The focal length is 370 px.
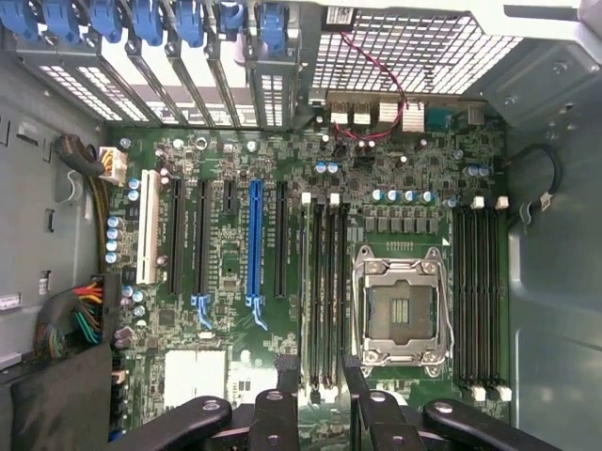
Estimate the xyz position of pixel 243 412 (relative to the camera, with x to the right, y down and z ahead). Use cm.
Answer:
(-1.6, 5.0, 10.1)

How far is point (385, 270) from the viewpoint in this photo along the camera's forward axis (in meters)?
0.295

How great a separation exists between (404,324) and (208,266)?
16.2 cm

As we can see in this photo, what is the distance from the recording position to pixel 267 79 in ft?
0.698

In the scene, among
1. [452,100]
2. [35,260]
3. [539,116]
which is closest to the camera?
[35,260]

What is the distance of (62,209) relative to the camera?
9.61 inches

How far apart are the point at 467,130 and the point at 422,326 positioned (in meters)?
0.163

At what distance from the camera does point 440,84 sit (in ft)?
0.849

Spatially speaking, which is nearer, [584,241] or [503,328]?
[584,241]

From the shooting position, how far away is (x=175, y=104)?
0.255 meters

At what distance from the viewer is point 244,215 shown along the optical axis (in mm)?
296

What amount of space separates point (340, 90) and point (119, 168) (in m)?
0.175

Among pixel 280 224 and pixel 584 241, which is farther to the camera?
pixel 280 224

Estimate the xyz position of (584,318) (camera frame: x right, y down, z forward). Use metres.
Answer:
(0.178, 0.056, 0.229)

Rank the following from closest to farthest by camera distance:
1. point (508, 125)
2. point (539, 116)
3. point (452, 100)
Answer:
point (539, 116) < point (452, 100) < point (508, 125)

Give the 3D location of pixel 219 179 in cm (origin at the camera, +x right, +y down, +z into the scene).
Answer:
(-6.5, -4.0, 29.8)

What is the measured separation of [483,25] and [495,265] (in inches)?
7.65

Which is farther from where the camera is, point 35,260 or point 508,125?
point 508,125

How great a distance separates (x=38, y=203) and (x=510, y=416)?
1.228 ft

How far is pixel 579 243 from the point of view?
0.774 ft

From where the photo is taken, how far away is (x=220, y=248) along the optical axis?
29.4 centimetres

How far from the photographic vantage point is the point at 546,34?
175 millimetres

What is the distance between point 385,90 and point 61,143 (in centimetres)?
22.1
